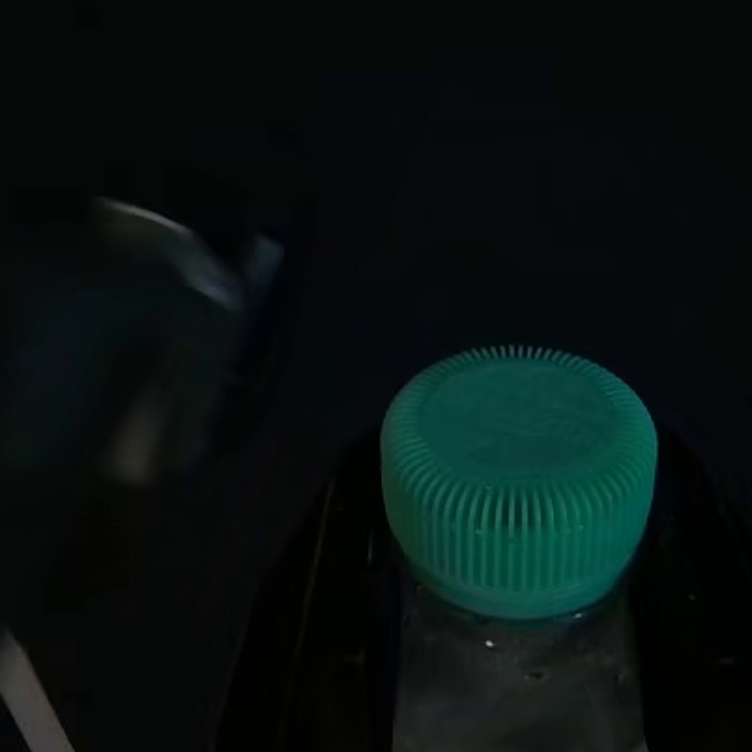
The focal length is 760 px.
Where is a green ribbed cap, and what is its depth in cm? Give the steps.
Location: (519, 451)
Endpoints: (519, 348), (519, 618)
Size in the image = 618 − 348 = 270 px
Actual size ≈ 2.8 cm
Depth = focal length × actual size / size in the image = 760 × 2.8 / 270 = 7.9 cm
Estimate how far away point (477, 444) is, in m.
0.073
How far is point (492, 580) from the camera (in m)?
0.073
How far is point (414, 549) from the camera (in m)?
0.073
